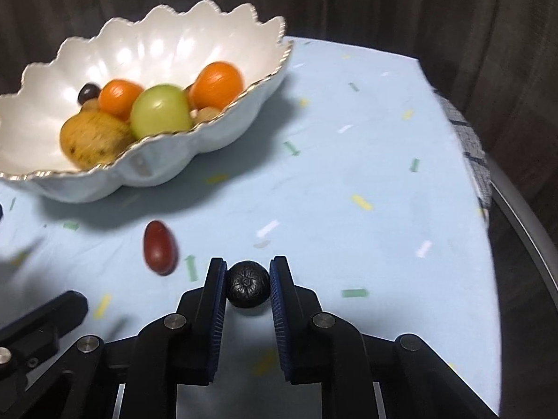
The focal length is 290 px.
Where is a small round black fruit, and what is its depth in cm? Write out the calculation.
Location: (249, 289)
Edges: (248, 260), (248, 308)
Size in the image = 308 - 260 = 48 px
Physical size ~ 2.0 cm
Distance from the camera = focal length * physical size / size in the image = 290 * 2.0 / 48 = 12.1 cm
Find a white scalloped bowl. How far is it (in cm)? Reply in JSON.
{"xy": [166, 47], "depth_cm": 30.3}
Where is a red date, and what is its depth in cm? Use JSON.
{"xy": [161, 248], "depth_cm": 15.2}
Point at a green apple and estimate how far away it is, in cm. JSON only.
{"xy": [161, 109], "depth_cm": 18.1}
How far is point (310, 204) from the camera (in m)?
0.18
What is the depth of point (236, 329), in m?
0.13
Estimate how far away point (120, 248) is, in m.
0.17
